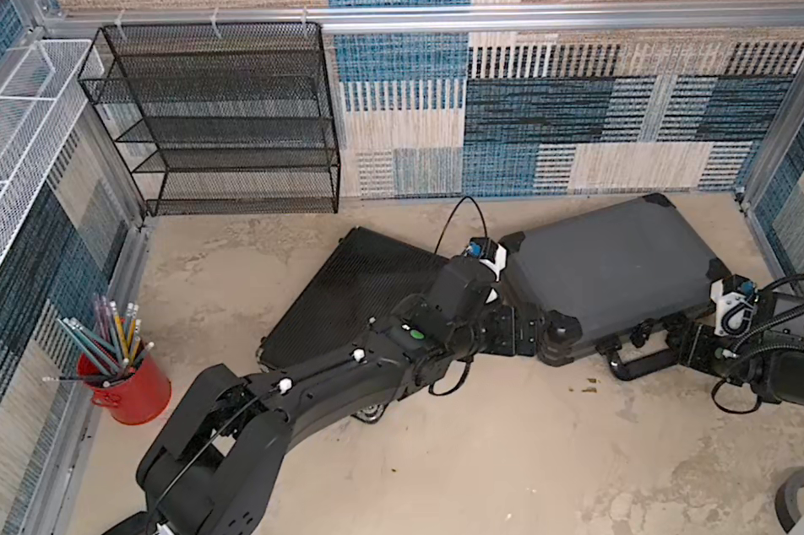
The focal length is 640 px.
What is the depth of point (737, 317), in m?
0.900
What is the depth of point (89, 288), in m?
1.107
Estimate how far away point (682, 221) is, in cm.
107.1
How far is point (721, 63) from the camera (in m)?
1.052
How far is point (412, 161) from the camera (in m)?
1.207
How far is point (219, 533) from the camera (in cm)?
47.7
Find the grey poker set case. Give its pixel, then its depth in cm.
(618, 271), 99.2 cm
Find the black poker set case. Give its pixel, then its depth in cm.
(337, 296), 105.0 cm
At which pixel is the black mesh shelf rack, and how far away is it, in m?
(201, 118), 1.113 m
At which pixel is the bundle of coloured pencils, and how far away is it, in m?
(123, 349), 0.904 m
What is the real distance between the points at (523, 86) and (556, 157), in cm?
17.6
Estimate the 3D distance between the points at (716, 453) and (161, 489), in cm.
75.5
